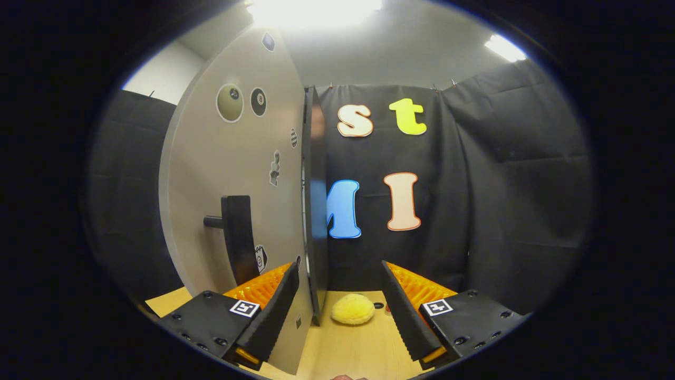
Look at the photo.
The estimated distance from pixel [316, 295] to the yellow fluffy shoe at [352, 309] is 7 in.
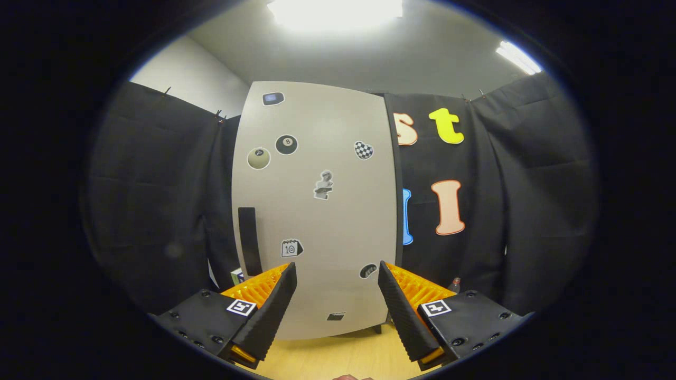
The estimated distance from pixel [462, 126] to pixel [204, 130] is 62 in.
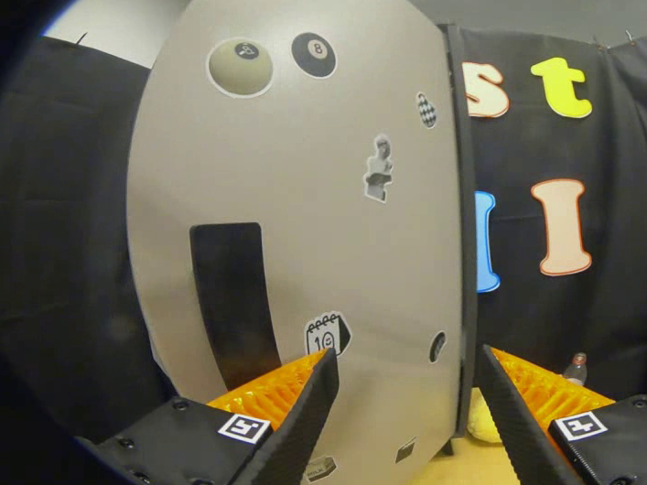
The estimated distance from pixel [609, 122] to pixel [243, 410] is 43 in.
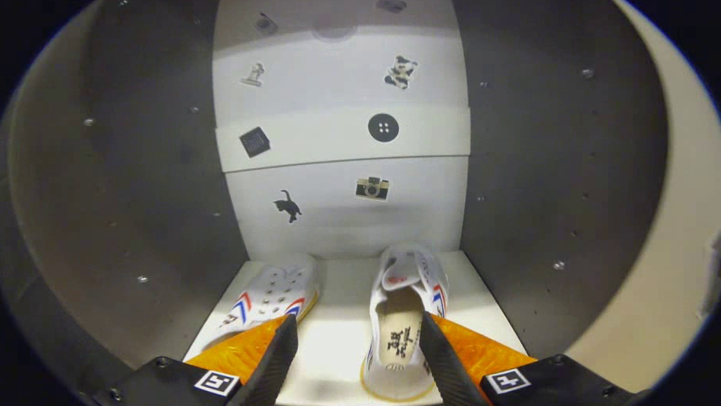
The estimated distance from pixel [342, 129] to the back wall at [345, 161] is 2 in.
